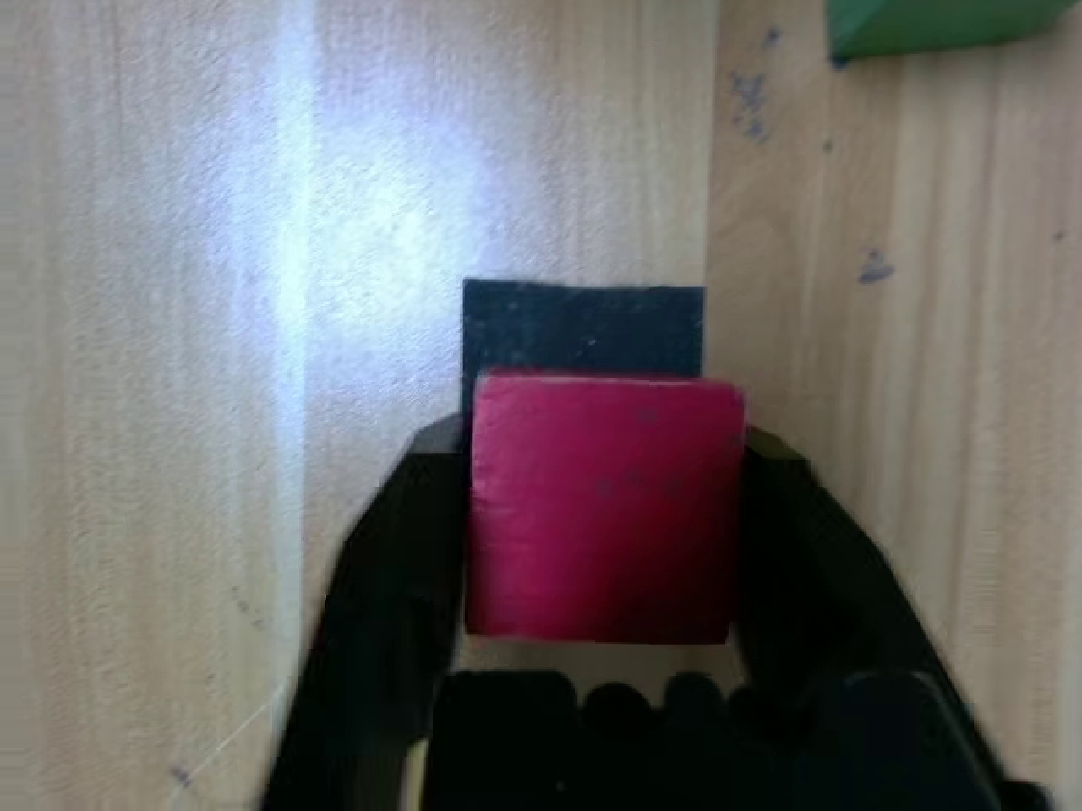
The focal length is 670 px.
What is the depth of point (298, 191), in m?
0.131
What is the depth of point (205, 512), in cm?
13.4
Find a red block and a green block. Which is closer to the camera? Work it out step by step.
Red block: at (606, 494), depth ≈ 9.7 cm
Green block: at (866, 26), depth ≈ 12.0 cm
Depths: 9.7 < 12.0
Closer: red block
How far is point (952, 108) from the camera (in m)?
0.132
